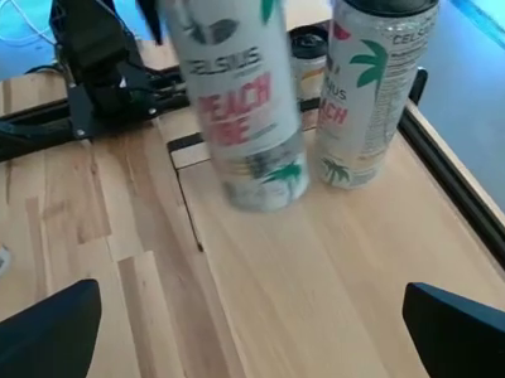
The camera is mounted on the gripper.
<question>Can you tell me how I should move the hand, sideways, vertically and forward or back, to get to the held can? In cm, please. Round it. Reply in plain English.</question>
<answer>Should be 0 cm to the left, 4 cm up and 11 cm forward.</answer>
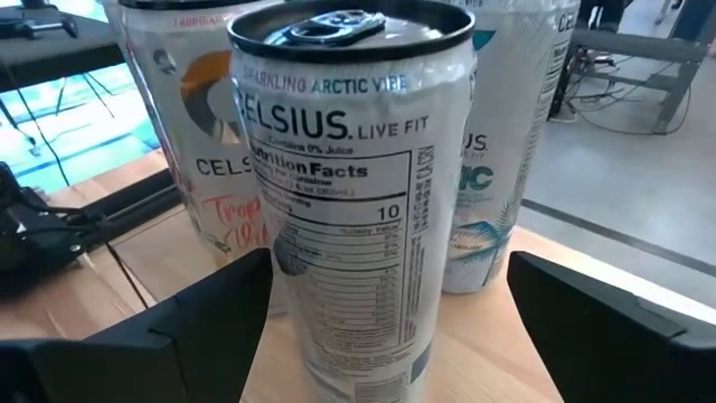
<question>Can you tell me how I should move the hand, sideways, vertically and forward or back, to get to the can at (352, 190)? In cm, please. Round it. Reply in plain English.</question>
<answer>Should be 1 cm to the left, 3 cm up and 3 cm back.</answer>
